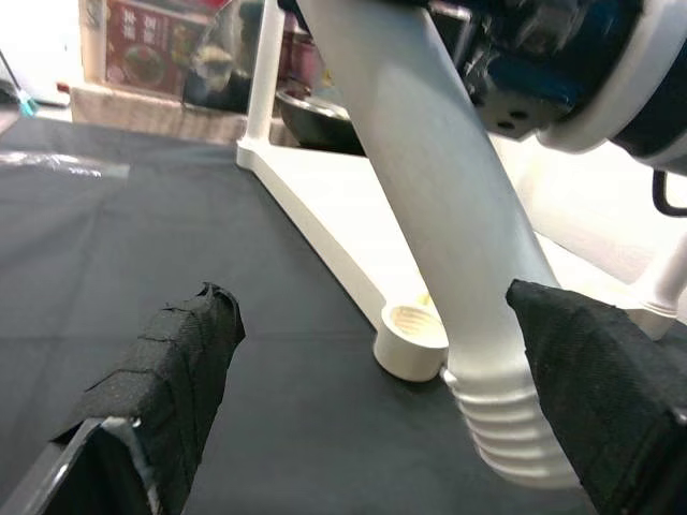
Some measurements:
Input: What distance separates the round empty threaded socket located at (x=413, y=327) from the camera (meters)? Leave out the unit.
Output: 0.344
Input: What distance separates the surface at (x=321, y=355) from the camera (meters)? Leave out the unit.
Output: 0.328
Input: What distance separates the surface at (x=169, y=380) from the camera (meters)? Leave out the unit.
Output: 0.068
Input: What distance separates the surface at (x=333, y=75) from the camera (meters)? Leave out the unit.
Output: 0.178
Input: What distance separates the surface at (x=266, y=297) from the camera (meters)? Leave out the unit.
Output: 0.381
